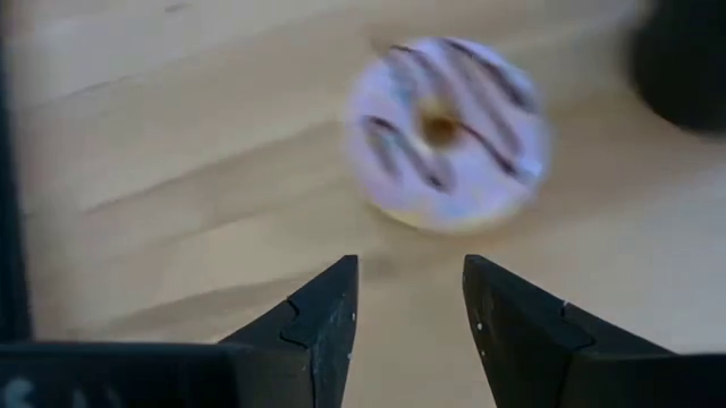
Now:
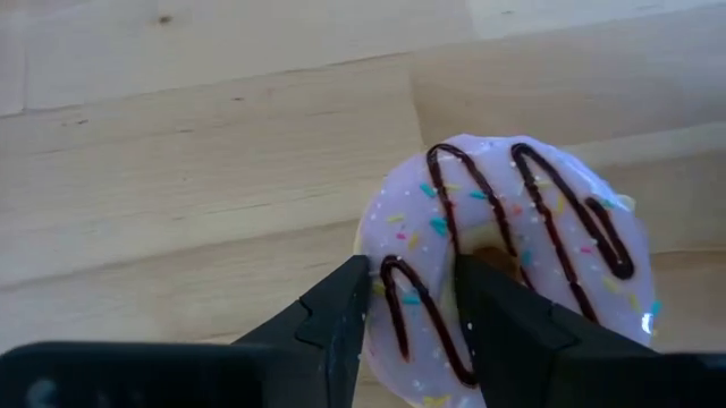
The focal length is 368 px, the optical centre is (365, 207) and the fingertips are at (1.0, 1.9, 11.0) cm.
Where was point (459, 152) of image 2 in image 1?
[410, 48]
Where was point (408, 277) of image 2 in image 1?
[388, 129]
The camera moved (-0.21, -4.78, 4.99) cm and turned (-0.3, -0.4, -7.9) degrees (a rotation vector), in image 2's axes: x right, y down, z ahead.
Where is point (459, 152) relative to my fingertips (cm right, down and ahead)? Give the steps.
In image 1: (410, 48)
Lens distortion: small
With the camera's turn undone = (410, 48) rotated by (0.3, 0.4, 7.9) degrees = (434, 53)
Disparity in y = 53 − 152 = -99 px
Pixels from centre = 53 − 207 = -154 px
Depth = (focal length × move down − pixels from centre × move ahead) / disparity = (368 × (-4.78) − (-154) × 4.99) / (-99) = (-1759.04 − (-768.46)) / (-99) = -990.58 / (-99) = 10.0 cm
Right of the camera = (x − centre x) × depth / focal length = (459 − 365) × 10.0 / 368 = 2.6 cm
Down from the camera = (y − centre y) × depth / focal length = (152 − 207) × 10.0 / 368 = -1.5 cm
Offset = (right, down, depth) − fingertips = (2.6, -1.5, 10.0) − (1.0, 1.9, 11.0) = (1.6, -3.4, -1.0) cm
Would the fingertips close on that exact spot? no
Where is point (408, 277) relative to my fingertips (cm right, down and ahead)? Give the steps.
In image 1: (388, 129)
Lens distortion: small
With the camera's turn undone = (388, 129) rotated by (0.3, 0.4, 7.9) degrees = (401, 131)
Disparity in y = 131 − 277 = -146 px
Pixels from centre = 131 − 207 = -76 px
Depth = (focal length × move down − pixels from centre × move ahead) / disparity = (368 × (-4.78) − (-76) × 4.99) / (-146) = (-1759.04 − (-379.24)) / (-146) = -1379.8 / (-146) = 9.5 cm
Right of the camera = (x − centre x) × depth / focal length = (408 − 365) × 9.5 / 368 = 1.1 cm
Down from the camera = (y − centre y) × depth / focal length = (277 − 207) × 9.5 / 368 = 1.8 cm
Offset = (right, down, depth) − fingertips = (1.1, 1.8, 9.5) − (1.0, 1.9, 11.0) = (0.1, -0.1, -1.5) cm
Would the fingertips close on that exact spot? yes
